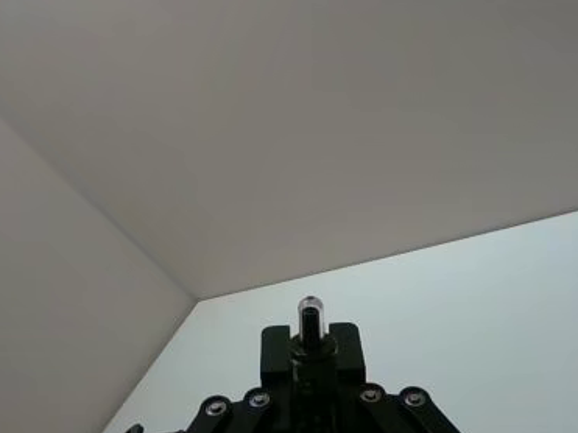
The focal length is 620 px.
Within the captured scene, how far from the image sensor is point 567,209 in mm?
476

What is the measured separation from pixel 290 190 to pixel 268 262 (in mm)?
168

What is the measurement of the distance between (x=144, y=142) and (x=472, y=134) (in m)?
0.390

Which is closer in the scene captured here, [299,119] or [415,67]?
[415,67]

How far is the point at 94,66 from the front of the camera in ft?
2.076

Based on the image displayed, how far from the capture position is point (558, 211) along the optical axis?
48.1 centimetres

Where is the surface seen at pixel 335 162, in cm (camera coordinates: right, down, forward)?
(4.3, -5.0, 56.7)

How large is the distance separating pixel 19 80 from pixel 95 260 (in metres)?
0.268

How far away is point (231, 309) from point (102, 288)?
0.193 m

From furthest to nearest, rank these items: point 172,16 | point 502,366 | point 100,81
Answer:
point 100,81 > point 172,16 > point 502,366

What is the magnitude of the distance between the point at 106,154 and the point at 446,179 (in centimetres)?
44.6

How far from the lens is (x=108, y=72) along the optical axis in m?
0.630

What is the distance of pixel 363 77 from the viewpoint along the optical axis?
0.474 metres

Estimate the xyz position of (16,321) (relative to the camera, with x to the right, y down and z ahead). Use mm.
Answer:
(-345, 132, 790)

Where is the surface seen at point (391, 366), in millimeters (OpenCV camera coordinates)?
(84, 122, 510)

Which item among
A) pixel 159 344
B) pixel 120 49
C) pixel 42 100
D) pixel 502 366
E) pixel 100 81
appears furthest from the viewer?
pixel 159 344

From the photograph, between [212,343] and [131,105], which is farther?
[212,343]

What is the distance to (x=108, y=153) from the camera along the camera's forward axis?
0.766 m

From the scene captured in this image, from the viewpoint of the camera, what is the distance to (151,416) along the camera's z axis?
30.36 inches

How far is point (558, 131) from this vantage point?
427 millimetres

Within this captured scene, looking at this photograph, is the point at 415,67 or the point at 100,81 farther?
the point at 100,81

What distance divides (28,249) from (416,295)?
0.529 m

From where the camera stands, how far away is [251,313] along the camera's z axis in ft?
2.474
